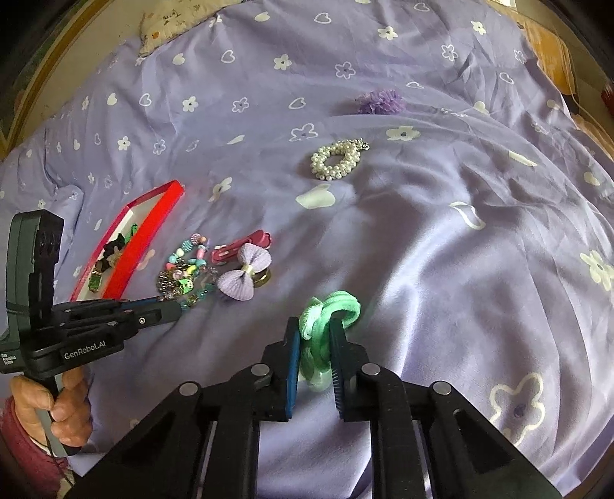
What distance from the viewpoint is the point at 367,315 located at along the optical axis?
4.71 inches

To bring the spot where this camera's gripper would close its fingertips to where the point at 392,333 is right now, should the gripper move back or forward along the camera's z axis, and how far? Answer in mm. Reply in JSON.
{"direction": "back", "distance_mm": 21}

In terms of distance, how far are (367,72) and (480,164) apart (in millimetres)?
355

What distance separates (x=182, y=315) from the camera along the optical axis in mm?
176

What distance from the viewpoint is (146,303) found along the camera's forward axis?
6.07 inches

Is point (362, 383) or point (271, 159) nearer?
point (362, 383)

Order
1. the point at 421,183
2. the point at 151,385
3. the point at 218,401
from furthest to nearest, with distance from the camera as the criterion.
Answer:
1. the point at 421,183
2. the point at 151,385
3. the point at 218,401

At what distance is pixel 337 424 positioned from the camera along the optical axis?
0.094m

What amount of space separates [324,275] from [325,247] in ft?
0.083

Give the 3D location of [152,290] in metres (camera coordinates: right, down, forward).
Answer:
(-0.178, 0.030, 0.220)

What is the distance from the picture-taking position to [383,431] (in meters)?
0.050

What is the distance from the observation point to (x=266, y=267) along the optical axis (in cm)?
18.0

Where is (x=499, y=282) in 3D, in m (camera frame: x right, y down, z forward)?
(0.117, 0.012, 0.113)

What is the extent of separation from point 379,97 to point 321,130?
10.7cm

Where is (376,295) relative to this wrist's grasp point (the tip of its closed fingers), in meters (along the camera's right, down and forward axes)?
(0.033, -0.019, -0.007)

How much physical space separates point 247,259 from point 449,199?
0.170 metres

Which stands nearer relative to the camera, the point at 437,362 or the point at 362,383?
the point at 362,383

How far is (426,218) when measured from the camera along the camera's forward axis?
140 mm

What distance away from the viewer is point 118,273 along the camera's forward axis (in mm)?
239

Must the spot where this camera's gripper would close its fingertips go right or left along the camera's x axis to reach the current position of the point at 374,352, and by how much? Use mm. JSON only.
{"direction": "right", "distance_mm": 30}

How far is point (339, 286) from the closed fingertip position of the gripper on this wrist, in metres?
0.031

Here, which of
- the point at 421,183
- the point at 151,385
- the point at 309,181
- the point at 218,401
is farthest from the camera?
the point at 309,181

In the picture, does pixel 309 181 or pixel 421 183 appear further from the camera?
pixel 309 181

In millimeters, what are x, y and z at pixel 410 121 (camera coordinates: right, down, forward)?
(136, -195, 262)

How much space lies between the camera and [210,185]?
0.315 m

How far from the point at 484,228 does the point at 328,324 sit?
0.133 metres

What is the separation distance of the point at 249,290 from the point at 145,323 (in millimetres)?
93
